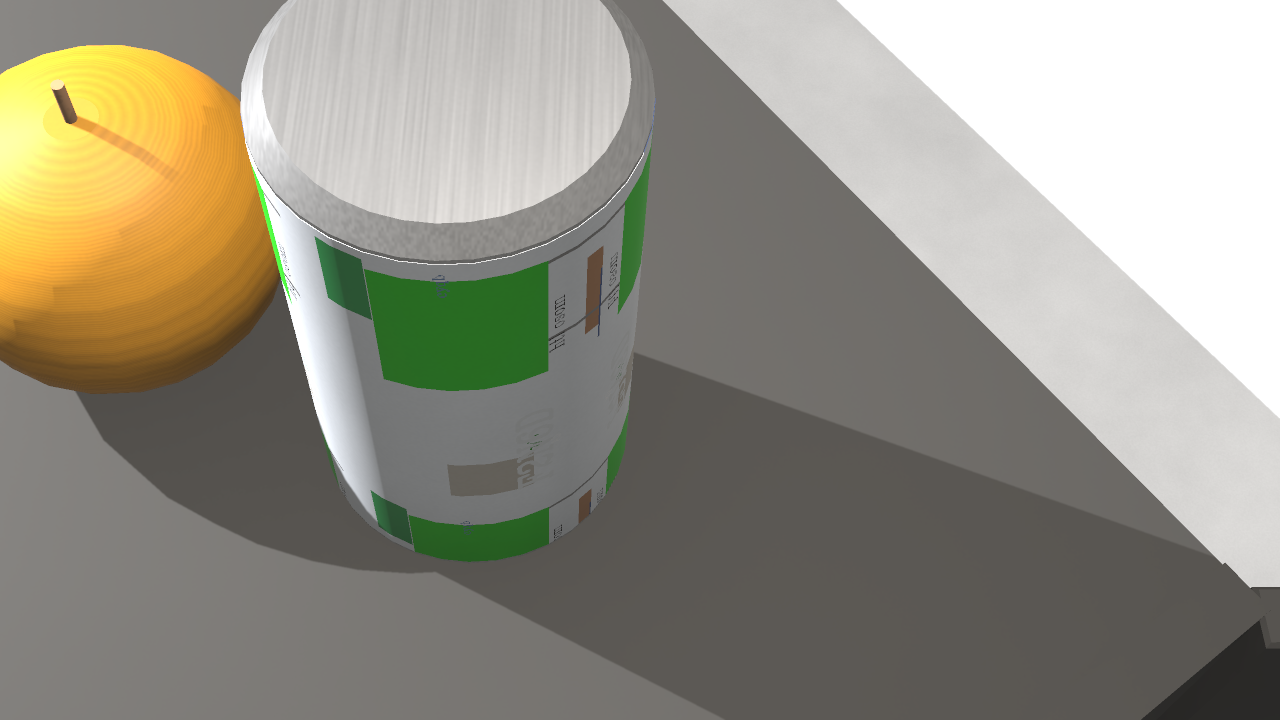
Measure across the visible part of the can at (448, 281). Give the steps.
Physical span: about 6.1 cm
Endpoints: (282, 281), (639, 281)
Apparent span = 639 - 282 = 357 px
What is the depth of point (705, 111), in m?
0.41
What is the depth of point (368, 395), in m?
0.28
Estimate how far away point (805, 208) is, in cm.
39.5
